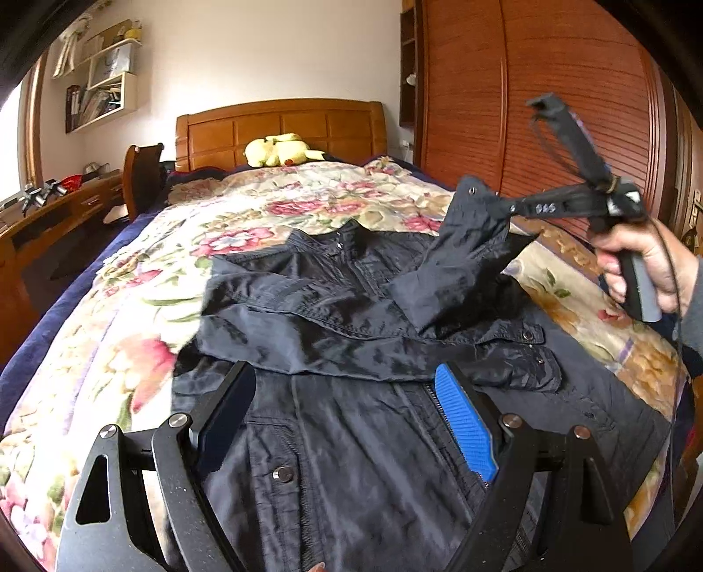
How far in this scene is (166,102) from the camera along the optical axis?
1137 mm

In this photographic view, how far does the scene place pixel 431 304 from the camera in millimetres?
307

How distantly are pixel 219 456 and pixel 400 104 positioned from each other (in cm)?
212.9

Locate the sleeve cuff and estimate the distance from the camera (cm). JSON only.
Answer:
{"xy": [477, 207], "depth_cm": 26.5}

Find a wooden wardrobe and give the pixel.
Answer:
[516, 66]

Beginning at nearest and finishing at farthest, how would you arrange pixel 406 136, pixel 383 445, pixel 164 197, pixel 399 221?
pixel 383 445
pixel 399 221
pixel 164 197
pixel 406 136

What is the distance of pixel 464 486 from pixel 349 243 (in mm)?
447

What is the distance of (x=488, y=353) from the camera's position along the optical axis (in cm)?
29.5

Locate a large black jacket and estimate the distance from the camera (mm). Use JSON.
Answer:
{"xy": [352, 335], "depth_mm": 332}

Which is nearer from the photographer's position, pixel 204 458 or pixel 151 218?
pixel 204 458

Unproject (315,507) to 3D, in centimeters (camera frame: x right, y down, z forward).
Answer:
(-2.1, 15.7, 15.8)

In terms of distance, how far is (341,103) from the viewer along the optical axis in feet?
4.759

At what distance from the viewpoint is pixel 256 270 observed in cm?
44.6

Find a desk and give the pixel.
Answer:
[53, 211]

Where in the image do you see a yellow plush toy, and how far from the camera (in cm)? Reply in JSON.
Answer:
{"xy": [277, 150], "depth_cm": 134.7}

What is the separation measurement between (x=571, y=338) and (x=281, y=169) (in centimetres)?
145.7

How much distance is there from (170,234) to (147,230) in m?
0.148

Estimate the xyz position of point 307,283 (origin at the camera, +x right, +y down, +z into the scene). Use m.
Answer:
(-0.054, -0.023, 0.402)

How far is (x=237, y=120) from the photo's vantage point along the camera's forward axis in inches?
52.49

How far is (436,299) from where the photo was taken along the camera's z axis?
0.302 metres

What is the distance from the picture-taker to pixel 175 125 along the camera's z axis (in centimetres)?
125.6

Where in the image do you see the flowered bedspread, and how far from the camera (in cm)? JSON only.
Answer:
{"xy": [132, 308], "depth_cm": 38.3}

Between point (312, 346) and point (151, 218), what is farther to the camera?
point (151, 218)
